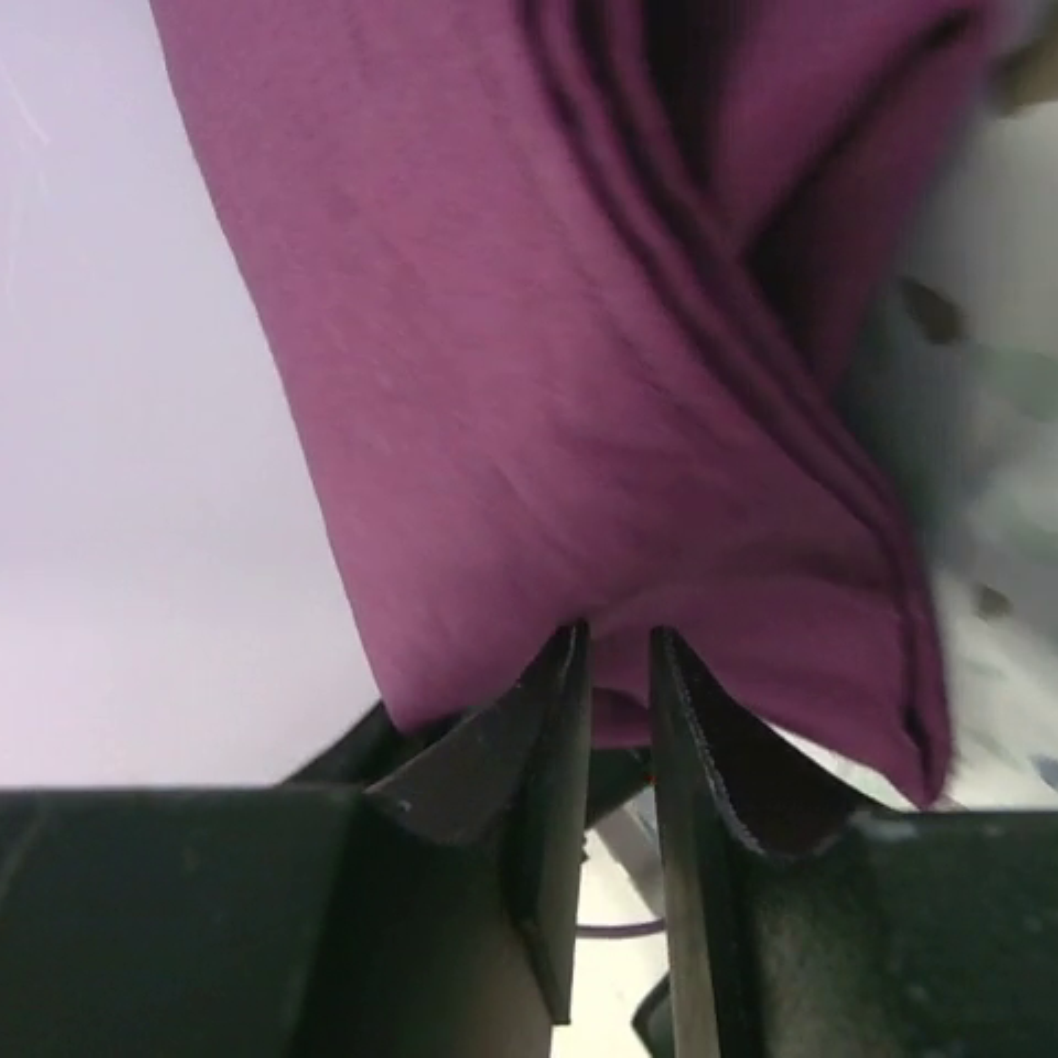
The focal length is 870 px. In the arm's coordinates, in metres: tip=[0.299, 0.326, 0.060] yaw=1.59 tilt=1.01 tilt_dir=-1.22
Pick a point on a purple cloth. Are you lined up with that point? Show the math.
Purple cloth: pixel (560, 247)
Spot straight below the gripper: (710, 588)
Offset right in the image ≈ -0.029 m
Offset up in the image ≈ 0.064 m
Image right, in the arm's axes = (cos(yaw), sin(yaw)) = (cos(1.59), sin(1.59)) = (-0.019, 1.000)
Image up, in the arm's axes = (-sin(yaw), cos(yaw)) = (-1.000, -0.019)
Move = offset right × image right + offset up × image up = -0.029 × (-0.019, 1.000) + 0.064 × (-1.000, -0.019) = (-0.063, -0.030) m
Target = tip + move = (0.299, 0.326) + (-0.063, -0.030) = (0.236, 0.296) m
Length of the move = √((-0.063)² + (-0.030)²) = 0.070 m
Lined up (within 0.02 m)? 0.070 ≥ 0.02, so no
